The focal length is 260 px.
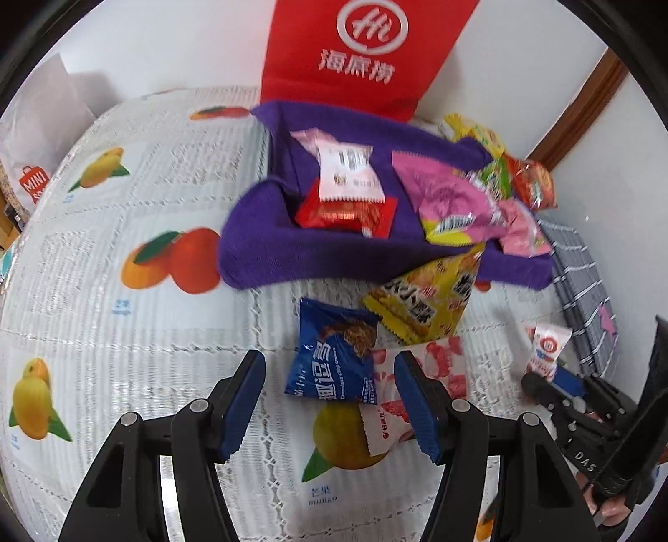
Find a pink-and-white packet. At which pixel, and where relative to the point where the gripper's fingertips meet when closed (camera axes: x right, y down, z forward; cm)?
(441, 362), offset (7.3, 1.3, 2.2)

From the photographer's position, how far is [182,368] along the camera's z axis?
12.8cm

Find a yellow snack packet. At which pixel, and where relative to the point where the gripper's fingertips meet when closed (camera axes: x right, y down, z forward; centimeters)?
(425,300), offset (6.1, -2.8, 2.5)

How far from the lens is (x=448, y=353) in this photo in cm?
15.6

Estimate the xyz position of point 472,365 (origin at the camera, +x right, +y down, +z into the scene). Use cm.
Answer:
(11.5, 6.1, 17.9)

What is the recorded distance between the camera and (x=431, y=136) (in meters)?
0.29

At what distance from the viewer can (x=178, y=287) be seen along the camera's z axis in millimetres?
148

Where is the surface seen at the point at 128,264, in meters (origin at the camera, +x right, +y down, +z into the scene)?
(-0.145, -0.018, 0.144)

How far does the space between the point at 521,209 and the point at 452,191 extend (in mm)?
111

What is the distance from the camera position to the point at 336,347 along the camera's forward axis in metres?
0.15

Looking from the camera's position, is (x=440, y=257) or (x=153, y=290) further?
(x=440, y=257)

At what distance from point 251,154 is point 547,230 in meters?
0.41

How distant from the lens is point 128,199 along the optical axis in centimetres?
16.5

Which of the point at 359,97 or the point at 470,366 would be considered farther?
the point at 359,97

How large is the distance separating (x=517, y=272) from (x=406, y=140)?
0.21 metres

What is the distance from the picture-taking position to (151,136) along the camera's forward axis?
0.21m

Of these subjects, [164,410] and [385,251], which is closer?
[164,410]

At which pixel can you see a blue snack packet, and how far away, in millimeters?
(334, 358), 143 millimeters

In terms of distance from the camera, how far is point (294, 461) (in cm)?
11.9
